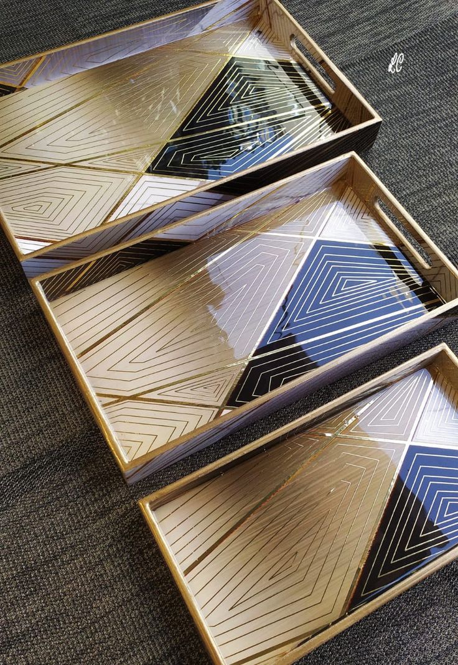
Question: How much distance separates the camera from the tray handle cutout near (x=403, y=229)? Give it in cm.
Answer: 90.7 cm

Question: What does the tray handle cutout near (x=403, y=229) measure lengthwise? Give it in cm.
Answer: 8.5 cm

